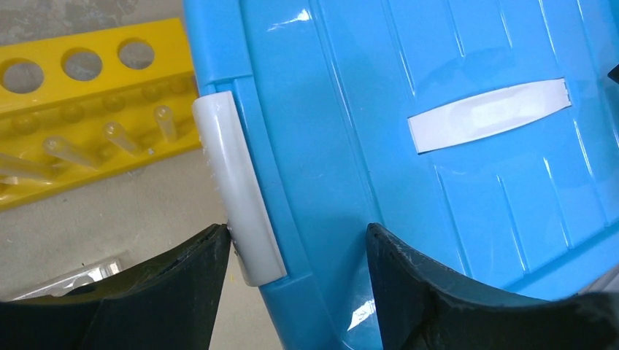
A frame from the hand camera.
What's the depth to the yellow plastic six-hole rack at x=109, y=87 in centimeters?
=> Relative to the camera, the yellow plastic six-hole rack at x=109, y=87 sits at a depth of 19.9 cm.
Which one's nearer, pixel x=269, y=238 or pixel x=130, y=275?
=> Pixel x=269, y=238 and pixel x=130, y=275 differ in depth, and the closer of them is pixel x=130, y=275.
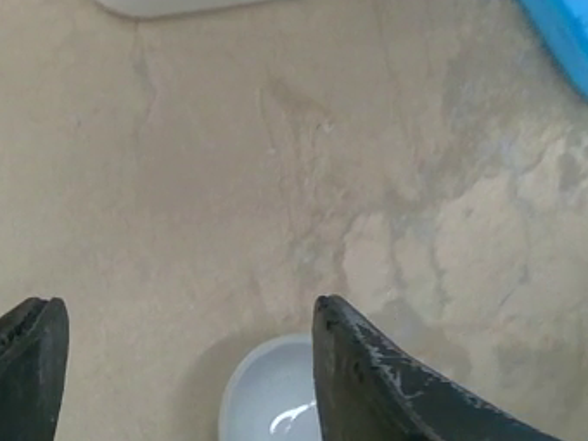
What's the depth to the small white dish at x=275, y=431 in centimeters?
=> Relative to the camera, the small white dish at x=275, y=431 sits at a depth of 27.2 cm.
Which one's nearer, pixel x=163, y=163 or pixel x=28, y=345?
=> Pixel x=163, y=163 and pixel x=28, y=345 differ in depth, and the closer of them is pixel x=28, y=345.
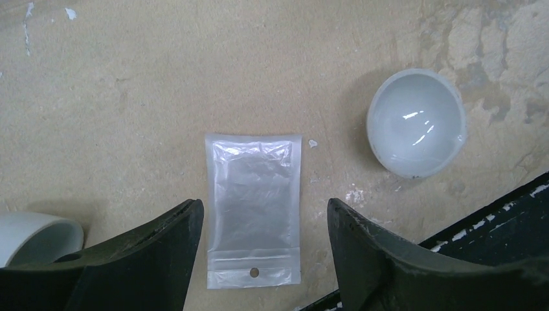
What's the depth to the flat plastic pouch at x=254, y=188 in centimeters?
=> Relative to the camera, the flat plastic pouch at x=254, y=188 sits at a depth of 17.9 cm.
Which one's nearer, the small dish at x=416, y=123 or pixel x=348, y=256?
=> The small dish at x=416, y=123 and pixel x=348, y=256 differ in depth, and the closer of them is pixel x=348, y=256.
